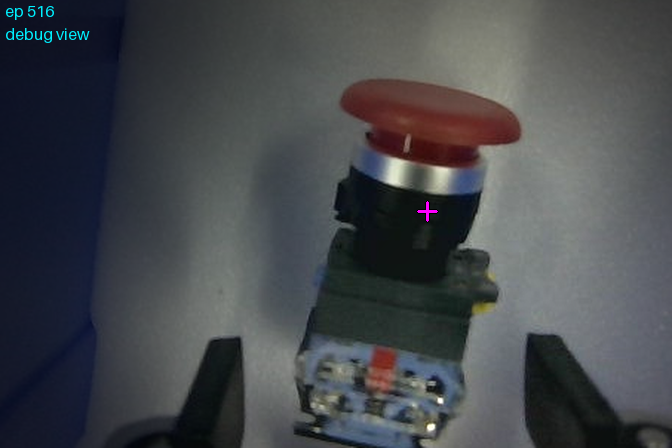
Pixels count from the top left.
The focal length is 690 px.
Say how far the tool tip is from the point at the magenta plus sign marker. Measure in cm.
4.7 centimeters
